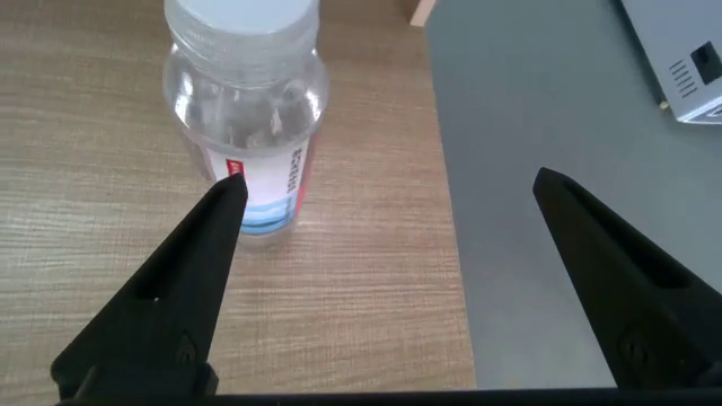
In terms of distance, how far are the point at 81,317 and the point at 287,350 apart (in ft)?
0.41

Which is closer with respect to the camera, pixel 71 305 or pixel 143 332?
pixel 143 332

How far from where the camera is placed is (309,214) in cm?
27.2

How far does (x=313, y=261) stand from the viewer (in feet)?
0.86

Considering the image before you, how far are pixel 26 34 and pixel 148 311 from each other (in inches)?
11.91

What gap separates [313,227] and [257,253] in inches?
1.69

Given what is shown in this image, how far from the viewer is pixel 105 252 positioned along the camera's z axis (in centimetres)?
23.1

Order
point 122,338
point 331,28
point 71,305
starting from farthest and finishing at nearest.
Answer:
point 331,28, point 71,305, point 122,338

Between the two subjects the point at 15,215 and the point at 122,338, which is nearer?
the point at 122,338

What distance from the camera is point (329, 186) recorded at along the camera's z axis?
28.3 centimetres

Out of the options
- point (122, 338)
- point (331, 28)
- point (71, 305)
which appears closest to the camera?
point (122, 338)

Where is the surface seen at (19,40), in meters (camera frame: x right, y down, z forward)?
(-0.239, -0.113, 0.255)

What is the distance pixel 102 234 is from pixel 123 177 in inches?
1.56

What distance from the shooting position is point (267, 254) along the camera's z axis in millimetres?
256

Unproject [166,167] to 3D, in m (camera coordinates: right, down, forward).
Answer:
(-0.136, -0.024, 0.257)

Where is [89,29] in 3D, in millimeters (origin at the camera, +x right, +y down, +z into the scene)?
(-201, -127, 270)

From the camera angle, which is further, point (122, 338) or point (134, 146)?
point (134, 146)

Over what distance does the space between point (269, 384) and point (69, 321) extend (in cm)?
12.4

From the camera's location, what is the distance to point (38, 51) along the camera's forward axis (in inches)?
10.09

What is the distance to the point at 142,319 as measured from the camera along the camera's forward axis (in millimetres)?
71

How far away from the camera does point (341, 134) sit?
30.0 centimetres

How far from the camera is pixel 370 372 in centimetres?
24.7

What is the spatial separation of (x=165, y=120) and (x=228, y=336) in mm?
161
